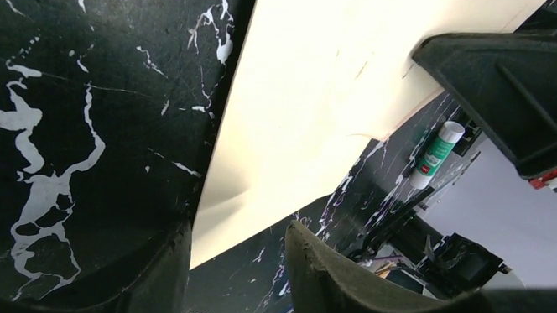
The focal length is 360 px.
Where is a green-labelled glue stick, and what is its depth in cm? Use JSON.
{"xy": [451, 131], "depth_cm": 34.6}
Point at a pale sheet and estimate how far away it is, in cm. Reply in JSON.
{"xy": [330, 85], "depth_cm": 15.5}
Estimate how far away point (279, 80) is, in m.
0.128
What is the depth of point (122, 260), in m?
0.095
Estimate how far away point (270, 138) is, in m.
0.148
